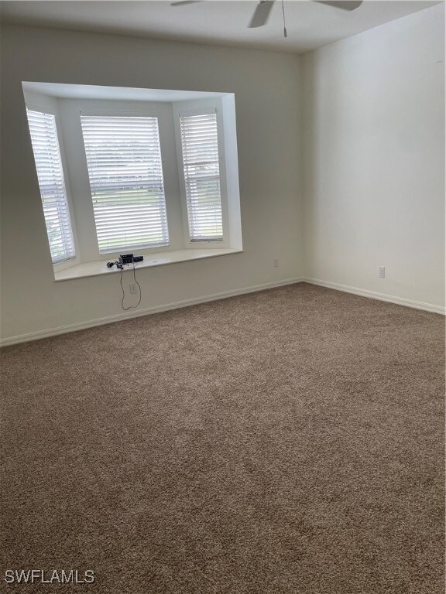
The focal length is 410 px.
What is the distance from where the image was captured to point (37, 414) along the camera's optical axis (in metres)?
2.67

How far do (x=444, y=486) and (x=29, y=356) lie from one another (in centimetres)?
320

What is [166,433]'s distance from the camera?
237 centimetres

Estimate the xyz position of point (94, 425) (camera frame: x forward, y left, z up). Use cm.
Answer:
(250, 78, -78)

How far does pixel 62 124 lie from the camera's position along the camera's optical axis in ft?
14.6

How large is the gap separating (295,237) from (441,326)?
7.33 feet

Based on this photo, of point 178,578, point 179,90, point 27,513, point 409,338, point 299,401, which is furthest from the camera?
point 179,90

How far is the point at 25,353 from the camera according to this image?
365 centimetres

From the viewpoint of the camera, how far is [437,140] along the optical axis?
12.1 ft

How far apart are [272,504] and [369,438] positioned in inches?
27.6

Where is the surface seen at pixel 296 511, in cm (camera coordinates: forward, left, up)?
(175, -31, -91)

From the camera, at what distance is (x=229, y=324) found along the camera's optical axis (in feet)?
13.4

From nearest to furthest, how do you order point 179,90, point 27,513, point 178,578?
1. point 178,578
2. point 27,513
3. point 179,90

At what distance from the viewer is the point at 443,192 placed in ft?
12.2

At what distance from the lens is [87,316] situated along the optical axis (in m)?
4.24

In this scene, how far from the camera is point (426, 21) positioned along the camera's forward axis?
357cm

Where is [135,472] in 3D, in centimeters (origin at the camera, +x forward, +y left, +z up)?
(205, 44, -87)

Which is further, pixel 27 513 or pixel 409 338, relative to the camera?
pixel 409 338

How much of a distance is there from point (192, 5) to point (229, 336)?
8.78ft

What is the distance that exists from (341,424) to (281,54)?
13.9ft

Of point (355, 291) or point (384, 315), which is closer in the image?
point (384, 315)

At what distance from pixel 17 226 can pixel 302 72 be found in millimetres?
3665

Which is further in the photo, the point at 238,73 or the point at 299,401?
the point at 238,73
